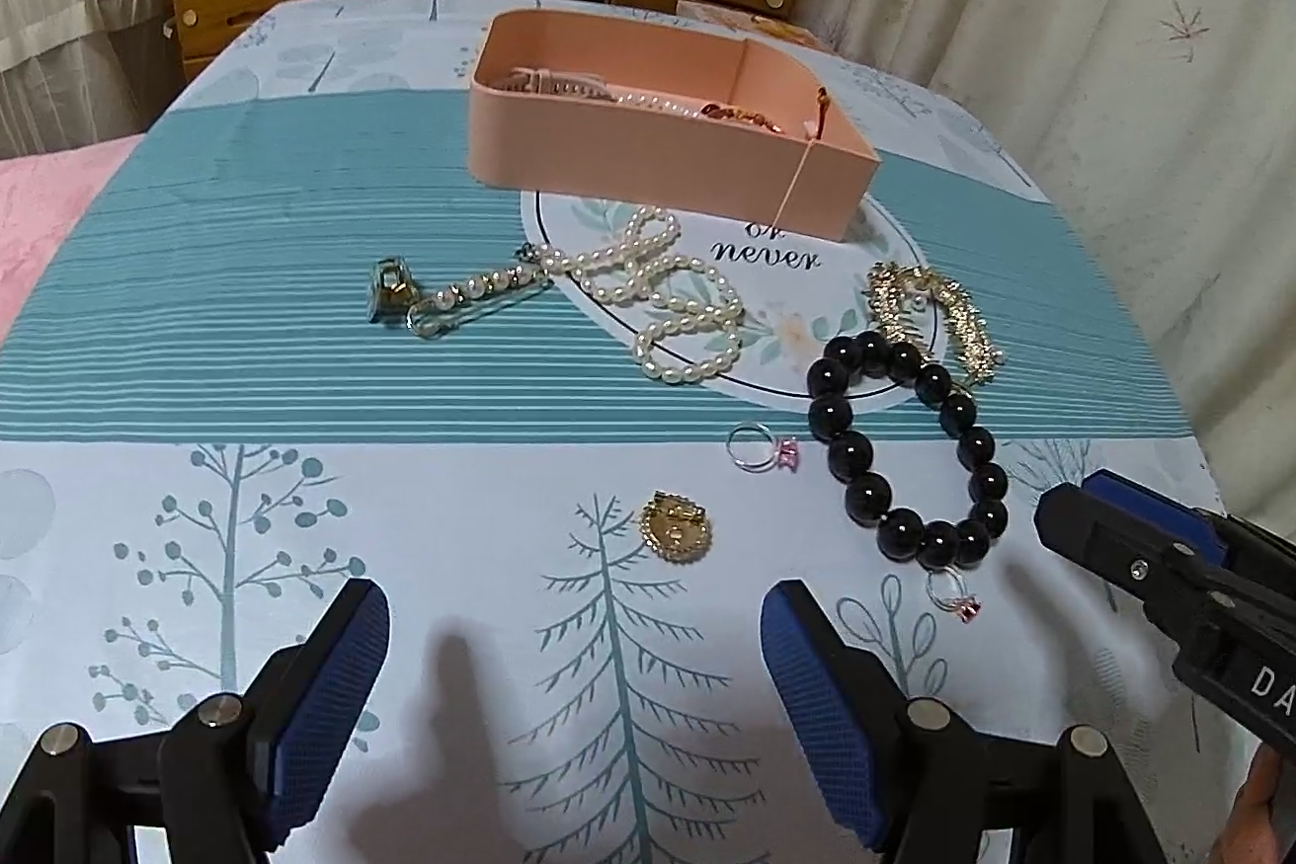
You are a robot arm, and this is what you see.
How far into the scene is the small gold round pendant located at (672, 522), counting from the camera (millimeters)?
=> 163 millimeters
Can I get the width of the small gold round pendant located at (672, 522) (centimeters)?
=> 2.1 centimeters
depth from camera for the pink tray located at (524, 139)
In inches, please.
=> 8.8 inches
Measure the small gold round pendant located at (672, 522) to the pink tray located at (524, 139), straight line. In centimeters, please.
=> 16.1 centimeters
